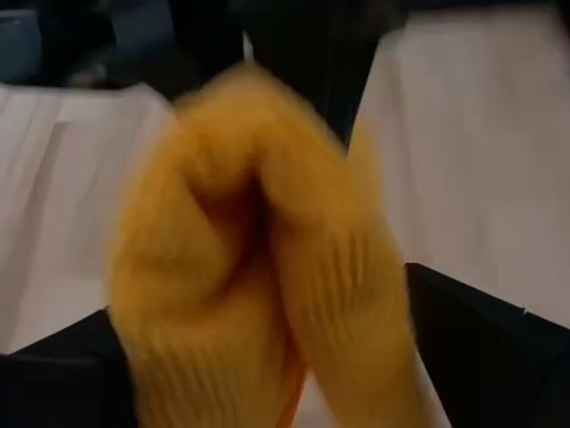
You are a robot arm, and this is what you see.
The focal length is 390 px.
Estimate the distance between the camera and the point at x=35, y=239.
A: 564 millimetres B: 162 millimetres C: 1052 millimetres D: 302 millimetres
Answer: D
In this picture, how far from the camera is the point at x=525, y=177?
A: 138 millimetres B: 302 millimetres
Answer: B
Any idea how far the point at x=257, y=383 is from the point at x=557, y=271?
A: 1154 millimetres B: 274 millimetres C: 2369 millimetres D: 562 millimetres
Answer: B
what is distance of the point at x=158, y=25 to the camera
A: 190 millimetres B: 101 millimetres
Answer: B
